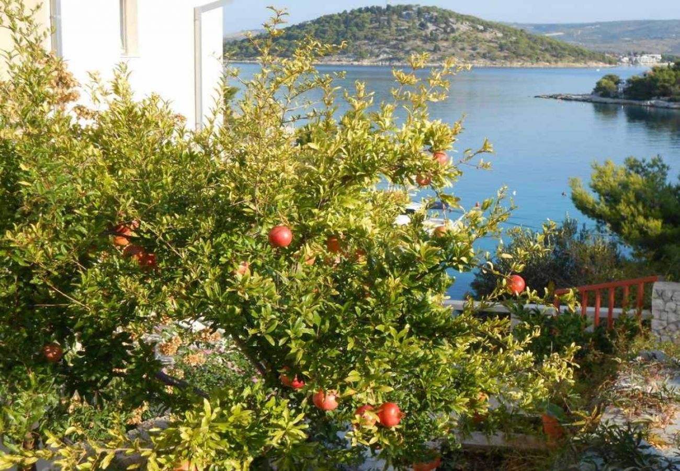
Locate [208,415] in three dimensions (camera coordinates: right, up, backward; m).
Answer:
(-0.39, -0.53, -2.22)

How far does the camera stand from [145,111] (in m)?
3.13

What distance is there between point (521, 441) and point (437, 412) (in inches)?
74.5

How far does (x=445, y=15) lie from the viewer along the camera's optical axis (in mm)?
67312

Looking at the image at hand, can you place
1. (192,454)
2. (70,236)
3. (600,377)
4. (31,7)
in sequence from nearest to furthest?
(192,454) → (70,236) → (600,377) → (31,7)

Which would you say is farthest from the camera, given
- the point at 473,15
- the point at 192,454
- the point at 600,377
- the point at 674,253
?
the point at 473,15

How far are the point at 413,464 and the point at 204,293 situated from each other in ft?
4.91

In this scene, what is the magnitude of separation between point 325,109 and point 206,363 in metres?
3.20

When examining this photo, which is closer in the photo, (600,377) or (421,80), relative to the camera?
(421,80)

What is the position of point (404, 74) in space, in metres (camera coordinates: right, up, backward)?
(0.24, 0.60, -2.83)

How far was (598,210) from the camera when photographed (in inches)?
506

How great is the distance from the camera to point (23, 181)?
8.50ft

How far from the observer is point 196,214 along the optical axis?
2787mm

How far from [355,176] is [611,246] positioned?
35.7 ft

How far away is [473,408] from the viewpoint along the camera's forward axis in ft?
9.63

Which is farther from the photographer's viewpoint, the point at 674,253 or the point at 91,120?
the point at 674,253

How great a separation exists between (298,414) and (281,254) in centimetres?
59

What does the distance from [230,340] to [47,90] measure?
1.31m

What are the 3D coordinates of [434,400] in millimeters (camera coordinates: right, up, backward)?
(354, -618, -2828)

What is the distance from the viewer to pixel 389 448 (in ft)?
8.99

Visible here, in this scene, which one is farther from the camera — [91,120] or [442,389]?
[91,120]

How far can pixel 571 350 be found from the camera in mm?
3266

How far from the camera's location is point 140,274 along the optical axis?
2732mm
